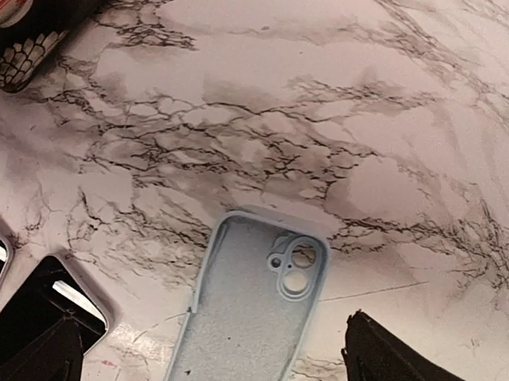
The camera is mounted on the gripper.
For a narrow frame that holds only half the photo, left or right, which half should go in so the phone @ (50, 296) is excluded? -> Right
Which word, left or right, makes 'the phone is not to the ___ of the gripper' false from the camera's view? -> Left
